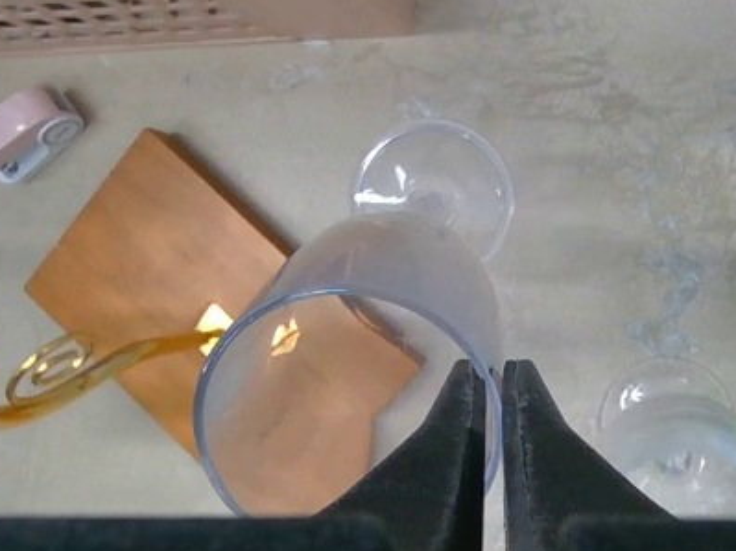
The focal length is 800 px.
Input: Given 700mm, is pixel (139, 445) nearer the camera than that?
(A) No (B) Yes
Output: B
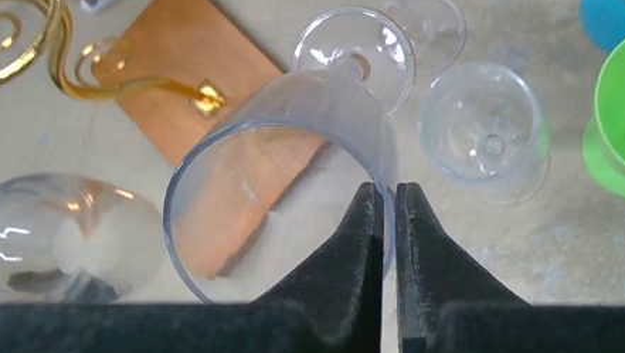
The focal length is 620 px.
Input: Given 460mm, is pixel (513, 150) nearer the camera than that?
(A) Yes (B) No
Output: A
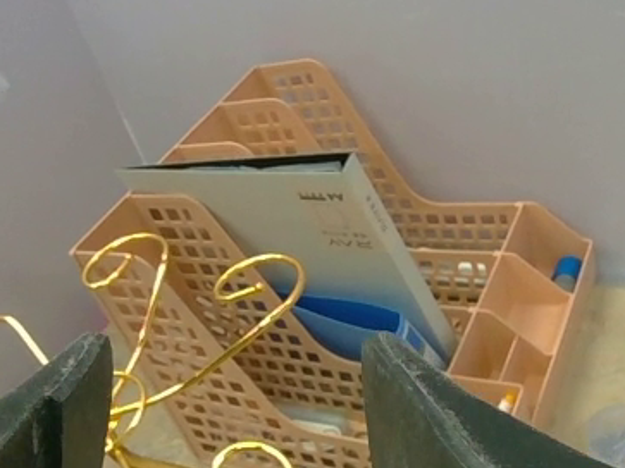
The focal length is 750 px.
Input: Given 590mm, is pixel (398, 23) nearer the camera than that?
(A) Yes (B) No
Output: B
